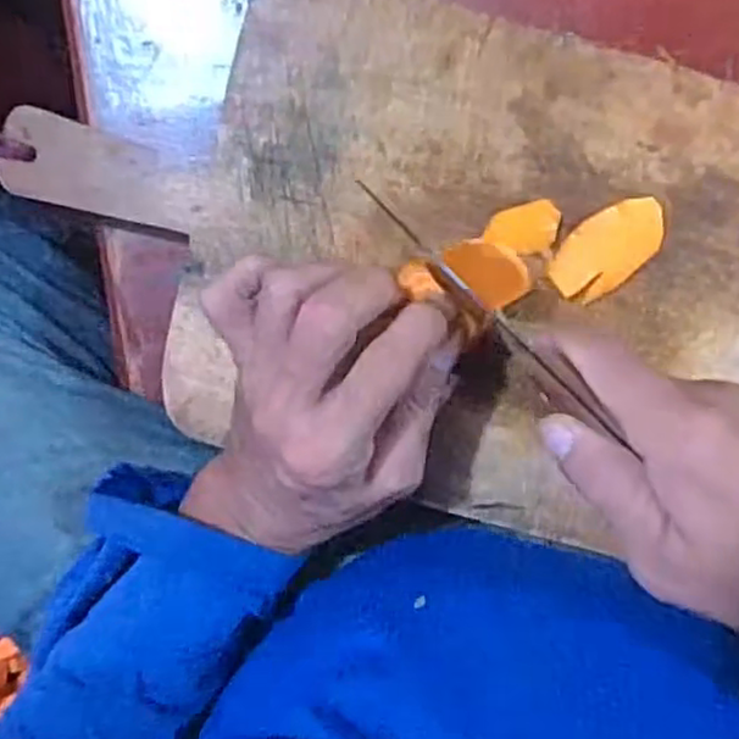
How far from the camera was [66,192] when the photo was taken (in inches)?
15.87

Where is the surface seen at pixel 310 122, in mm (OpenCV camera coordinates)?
(-27, -116, 389)

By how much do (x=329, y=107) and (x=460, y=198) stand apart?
7.4cm

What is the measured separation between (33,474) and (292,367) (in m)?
0.17

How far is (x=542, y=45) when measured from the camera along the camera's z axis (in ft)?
1.24

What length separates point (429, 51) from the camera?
383mm

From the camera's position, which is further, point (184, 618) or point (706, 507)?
point (184, 618)

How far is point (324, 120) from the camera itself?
38.9cm

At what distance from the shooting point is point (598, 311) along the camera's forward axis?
15.59 inches

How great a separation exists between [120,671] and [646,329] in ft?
0.97

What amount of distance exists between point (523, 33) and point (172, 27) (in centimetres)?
17.2

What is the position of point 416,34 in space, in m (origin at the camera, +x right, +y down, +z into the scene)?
(0.022, -0.155, 0.382)

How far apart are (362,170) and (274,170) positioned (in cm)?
4.2

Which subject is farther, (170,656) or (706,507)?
(170,656)

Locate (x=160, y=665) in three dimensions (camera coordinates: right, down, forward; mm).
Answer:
(-96, 136, 376)

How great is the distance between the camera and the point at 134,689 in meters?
0.37

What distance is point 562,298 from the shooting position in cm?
39.2

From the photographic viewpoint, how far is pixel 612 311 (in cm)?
39.4

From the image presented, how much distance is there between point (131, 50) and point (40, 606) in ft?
0.92

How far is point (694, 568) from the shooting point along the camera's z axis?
10.79 inches

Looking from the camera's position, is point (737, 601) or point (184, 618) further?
point (184, 618)
